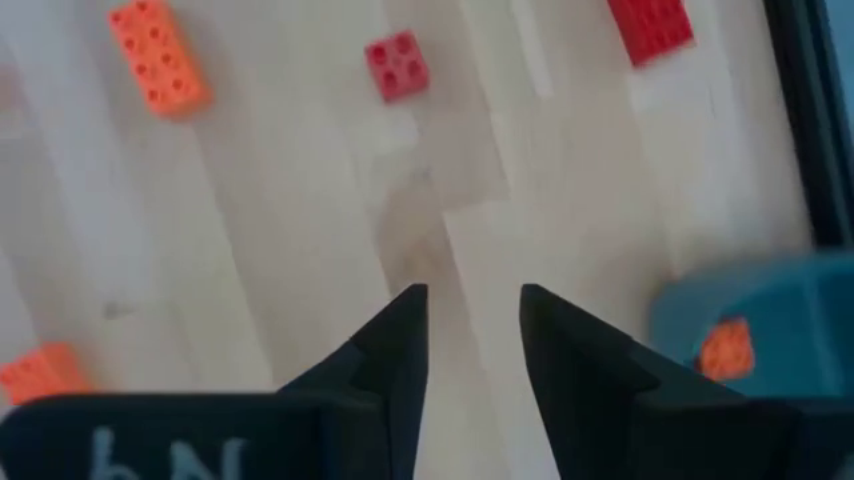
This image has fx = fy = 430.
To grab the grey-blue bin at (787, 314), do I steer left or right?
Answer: right
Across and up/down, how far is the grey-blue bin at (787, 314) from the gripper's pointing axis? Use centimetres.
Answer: You'd move 24.3 cm right and 9.8 cm down.
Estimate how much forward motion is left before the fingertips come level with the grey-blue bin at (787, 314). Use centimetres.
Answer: About 16.6 cm along the axis.
